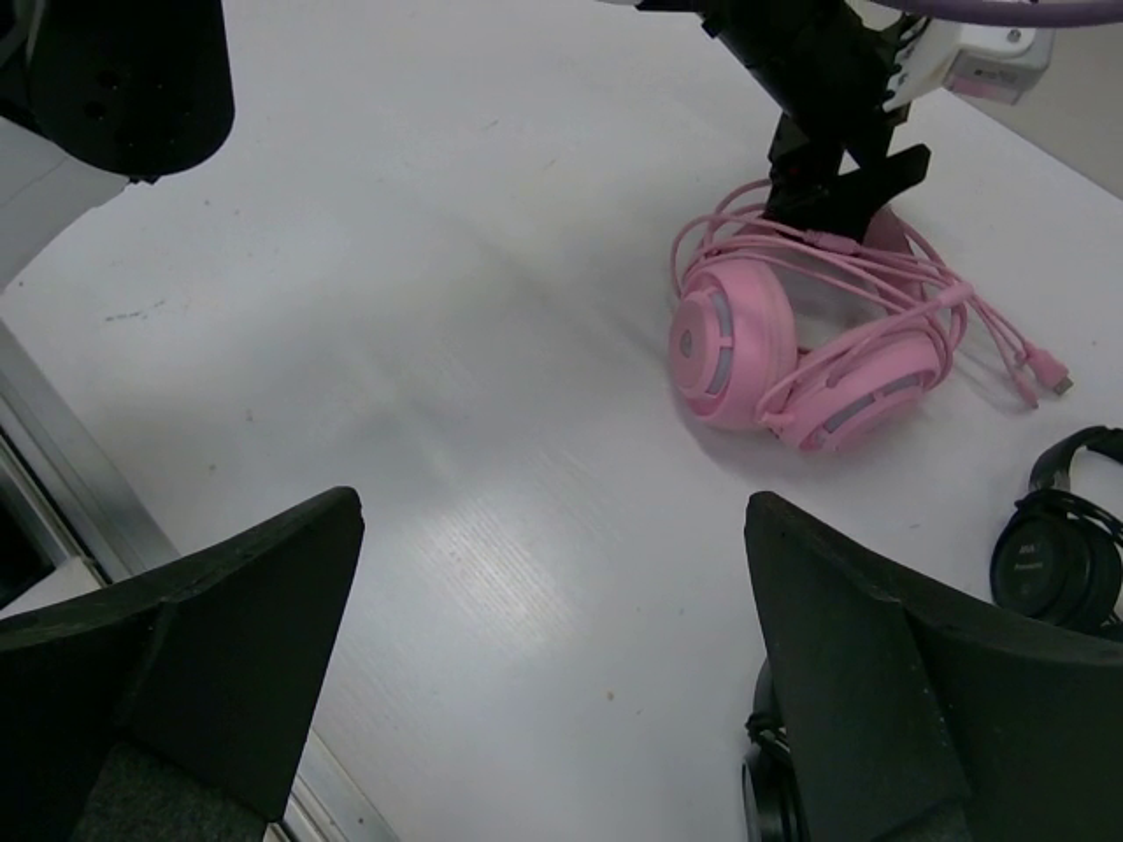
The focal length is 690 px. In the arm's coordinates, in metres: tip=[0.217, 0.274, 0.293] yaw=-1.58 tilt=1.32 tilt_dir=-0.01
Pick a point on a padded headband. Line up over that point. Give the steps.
Padded headband: at (1094, 437)
Spot straight below the gripper: (565, 655)
Offset right in the picture: about 0.337 m
Offset up in the picture: about 0.129 m
Picture right, in the arm's axes = (cos(yaw), sin(yaw)) = (cos(-1.58), sin(-1.58)) = (-0.009, -1.000)
Picture up, in the arm's axes = (-sin(yaw), cos(yaw)) = (1.000, -0.009)
Move = offset right * picture right + offset up * picture up = 0.337 * (-0.009, -1.000) + 0.129 * (1.000, -0.009) = (0.126, -0.338) m
Goal = tip + move = (0.217, 0.274) + (0.126, -0.338) = (0.343, -0.064) m
Length of the move = sqrt(0.126^2 + (-0.338)^2) = 0.361 m
Already lined up (within 0.02 m)? 0.361 >= 0.02, so no
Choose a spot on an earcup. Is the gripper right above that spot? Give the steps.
Earcup: at (730, 349)
Spot straight below the gripper: (565, 655)
Offset right in the picture: about 0.092 m
Offset up in the picture: about 0.154 m
Picture right, in the arm's axes = (cos(yaw), sin(yaw)) = (cos(-1.58), sin(-1.58)) = (-0.009, -1.000)
Picture up, in the arm's axes = (-sin(yaw), cos(yaw)) = (1.000, -0.009)
Move = offset right * picture right + offset up * picture up = 0.092 * (-0.009, -1.000) + 0.154 * (1.000, -0.009) = (0.153, -0.093) m
Goal = tip + move = (0.217, 0.274) + (0.153, -0.093) = (0.370, 0.181) m
Length of the move = sqrt(0.153^2 + (-0.093)^2) = 0.179 m
Lined up (within 0.02 m)? 0.179 >= 0.02, so no
